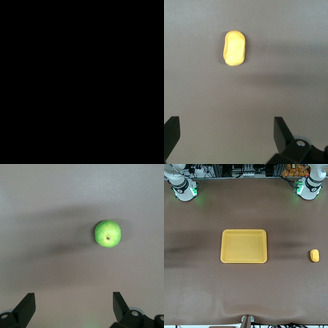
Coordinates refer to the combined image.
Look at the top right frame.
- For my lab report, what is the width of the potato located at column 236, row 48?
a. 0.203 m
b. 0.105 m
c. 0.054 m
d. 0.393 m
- c
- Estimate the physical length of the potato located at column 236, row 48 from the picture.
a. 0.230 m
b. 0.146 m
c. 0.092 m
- c
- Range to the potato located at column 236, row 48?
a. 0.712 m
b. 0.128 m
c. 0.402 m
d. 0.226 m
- c
